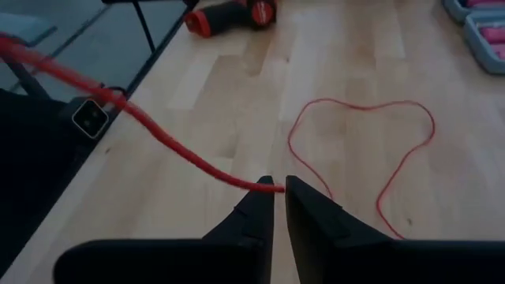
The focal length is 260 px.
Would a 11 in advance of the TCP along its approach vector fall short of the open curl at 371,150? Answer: no
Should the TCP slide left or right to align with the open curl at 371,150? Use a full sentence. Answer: Relative to the end effector, the open curl at 371,150 falls on the right.
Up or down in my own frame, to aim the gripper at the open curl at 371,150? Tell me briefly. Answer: Move down.
